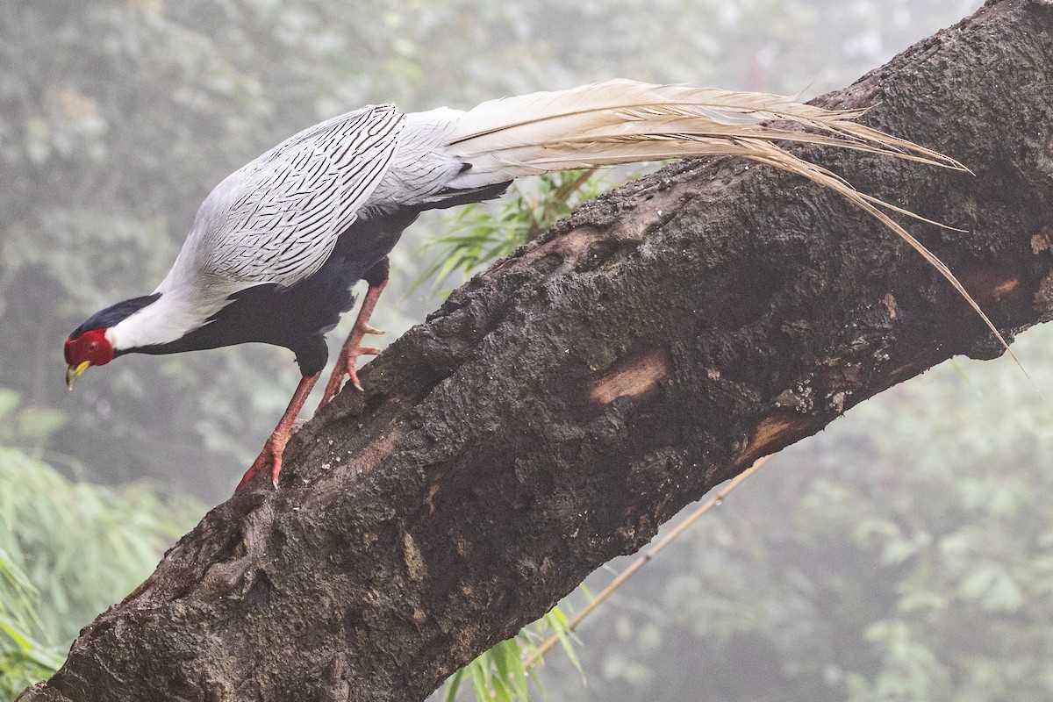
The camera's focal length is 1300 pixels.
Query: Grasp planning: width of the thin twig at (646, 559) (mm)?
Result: 10 millimeters
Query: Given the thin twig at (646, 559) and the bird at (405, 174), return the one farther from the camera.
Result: The thin twig
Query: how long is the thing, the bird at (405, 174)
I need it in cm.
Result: 97.4 centimeters
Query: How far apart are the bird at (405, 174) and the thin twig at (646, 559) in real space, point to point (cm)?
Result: 58.5 centimeters
